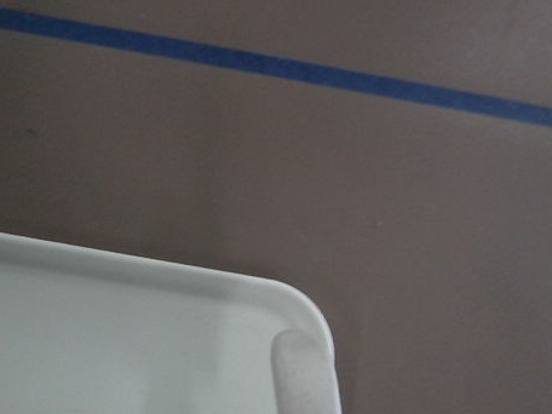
Tell me how far into the scene the spot at pixel (x=421, y=34) sits, measured from the camera. (in millimetres) Answer in JSON.

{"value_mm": 289}

What's the depth to the spot at pixel (x=384, y=7) (millimetres)? Answer in JSON.

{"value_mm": 289}

How far off is the spot at pixel (x=455, y=148) from whoever took this picture (millimetres)? Answer in JSON.

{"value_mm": 278}

